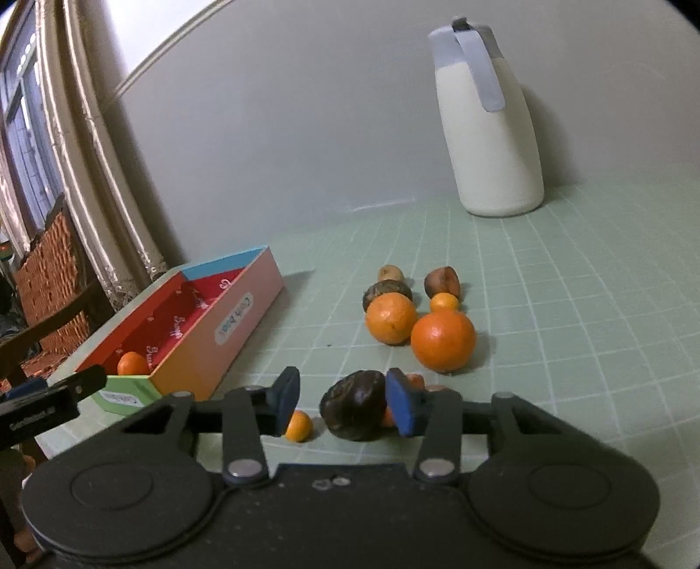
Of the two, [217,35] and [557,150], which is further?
[217,35]

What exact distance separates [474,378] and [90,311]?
3.440 feet

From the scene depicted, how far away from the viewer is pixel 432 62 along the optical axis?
1.339ft

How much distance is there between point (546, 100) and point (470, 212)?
0.248m

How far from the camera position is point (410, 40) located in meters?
0.397

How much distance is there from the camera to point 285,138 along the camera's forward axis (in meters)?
0.565

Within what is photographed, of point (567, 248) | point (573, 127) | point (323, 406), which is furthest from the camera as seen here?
point (573, 127)

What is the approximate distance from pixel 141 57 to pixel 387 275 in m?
0.858

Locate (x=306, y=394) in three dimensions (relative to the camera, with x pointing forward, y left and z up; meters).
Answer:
(0.233, 0.026, -0.072)

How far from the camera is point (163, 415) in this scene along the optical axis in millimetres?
78

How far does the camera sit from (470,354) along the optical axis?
0.625 feet

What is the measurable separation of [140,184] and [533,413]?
96.5 centimetres

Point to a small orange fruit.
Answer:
[299,426]

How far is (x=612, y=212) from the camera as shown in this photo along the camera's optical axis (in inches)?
11.85

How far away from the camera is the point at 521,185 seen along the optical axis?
355mm

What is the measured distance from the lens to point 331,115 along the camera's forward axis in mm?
513

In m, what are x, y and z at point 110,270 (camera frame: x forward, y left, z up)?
(0.720, 0.624, 0.071)

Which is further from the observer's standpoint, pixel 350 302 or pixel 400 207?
pixel 400 207

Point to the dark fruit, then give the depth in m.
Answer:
(354, 405), 0.169 m
